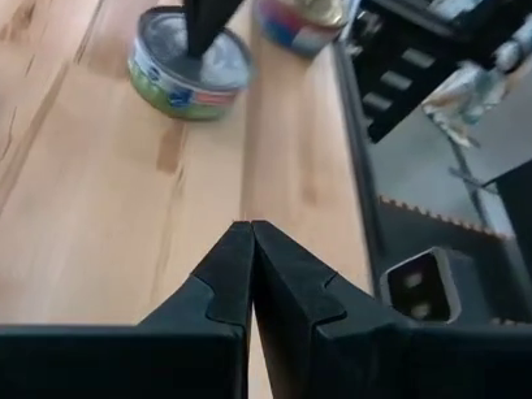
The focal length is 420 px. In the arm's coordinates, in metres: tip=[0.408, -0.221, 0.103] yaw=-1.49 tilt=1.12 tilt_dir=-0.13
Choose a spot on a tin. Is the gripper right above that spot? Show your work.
Tin: at (191, 87)
Going straight down, the gripper lands at: (139, 362)
Error right in the picture ≈ 0.005 m
Error up in the picture ≈ 0.156 m
Picture right, in the arm's axes = (cos(yaw), sin(yaw)) = (cos(-1.49), sin(-1.49)) = (0.081, -0.997)
Picture up, in the arm's axes = (-sin(yaw), cos(yaw)) = (0.997, 0.081)
Move = error right × picture right + error up × picture up = 0.005 × (0.081, -0.997) + 0.156 × (0.997, 0.081) = (0.156, 0.008) m
Goal = tip + move = (0.408, -0.221) + (0.156, 0.008) = (0.564, -0.213) m
Length of the move = √(0.156² + 0.008²) = 0.156 m
Lined up (within 0.02 m)? 0.156 ≥ 0.02, so no
